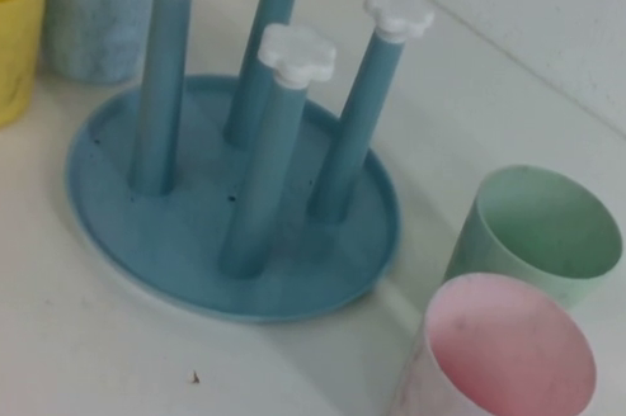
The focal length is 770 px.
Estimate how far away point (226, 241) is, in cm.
39.5
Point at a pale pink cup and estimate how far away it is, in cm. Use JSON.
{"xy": [502, 367], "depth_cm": 37.2}
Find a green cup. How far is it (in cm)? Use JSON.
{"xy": [537, 230], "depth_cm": 42.3}
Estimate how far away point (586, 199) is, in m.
0.40
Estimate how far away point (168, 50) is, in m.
0.36
